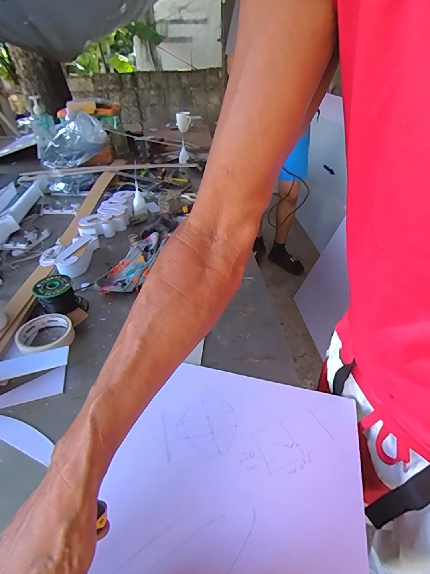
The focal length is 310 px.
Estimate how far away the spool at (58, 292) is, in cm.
60.4
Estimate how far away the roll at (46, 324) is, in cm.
55.1
